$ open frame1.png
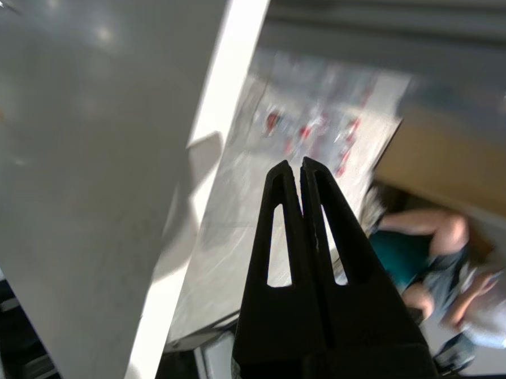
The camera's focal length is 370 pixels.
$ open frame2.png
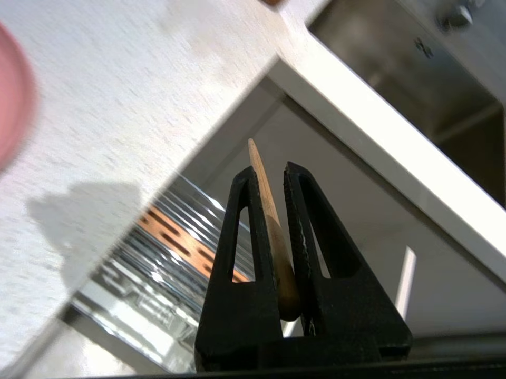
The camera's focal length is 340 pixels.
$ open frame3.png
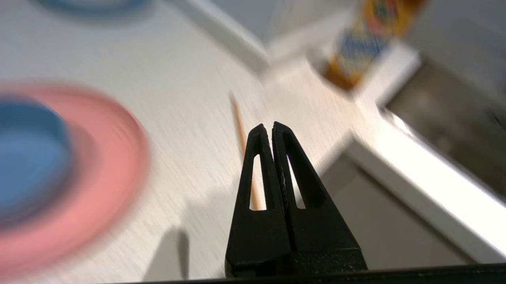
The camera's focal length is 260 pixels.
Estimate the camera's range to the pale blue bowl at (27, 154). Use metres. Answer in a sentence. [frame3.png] From where the picture was taken, the pale blue bowl at (27, 154) is about 0.253 metres away.
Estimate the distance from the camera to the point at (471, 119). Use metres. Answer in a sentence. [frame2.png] The point at (471, 119) appears at a camera distance of 0.971 metres.
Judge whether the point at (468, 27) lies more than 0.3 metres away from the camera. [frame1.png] yes
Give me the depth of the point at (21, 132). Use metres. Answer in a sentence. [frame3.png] The camera is separated from the point at (21, 132) by 0.252 metres.
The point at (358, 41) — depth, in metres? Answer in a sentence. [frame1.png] The point at (358, 41) lies at roughly 0.540 metres from the camera.
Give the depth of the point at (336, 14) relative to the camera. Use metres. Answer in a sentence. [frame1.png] From the lens, the point at (336, 14) is about 0.560 metres away.
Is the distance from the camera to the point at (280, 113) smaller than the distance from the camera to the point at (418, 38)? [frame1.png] no
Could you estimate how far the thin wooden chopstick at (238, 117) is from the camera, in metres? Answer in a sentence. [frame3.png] Looking through the camera, the thin wooden chopstick at (238, 117) is about 0.333 metres away.
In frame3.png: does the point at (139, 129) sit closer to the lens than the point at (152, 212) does no
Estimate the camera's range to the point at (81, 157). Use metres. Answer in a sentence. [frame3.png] The range from the camera to the point at (81, 157) is 0.255 metres.
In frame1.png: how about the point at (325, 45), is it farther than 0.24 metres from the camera yes
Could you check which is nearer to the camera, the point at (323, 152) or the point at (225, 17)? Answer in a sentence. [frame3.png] Looking at the point at (323, 152) and the point at (225, 17), the camera sits closer to the point at (323, 152).
